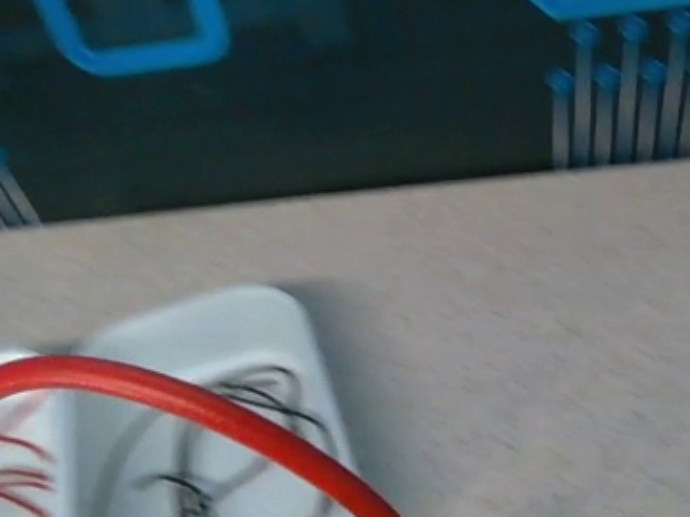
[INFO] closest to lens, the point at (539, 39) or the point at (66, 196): The point at (539, 39).
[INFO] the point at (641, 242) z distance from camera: 57.7 centimeters.
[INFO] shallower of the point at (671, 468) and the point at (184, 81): The point at (671, 468).
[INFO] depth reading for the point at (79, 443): 48.0 centimeters.
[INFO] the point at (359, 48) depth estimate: 60.4 centimeters.
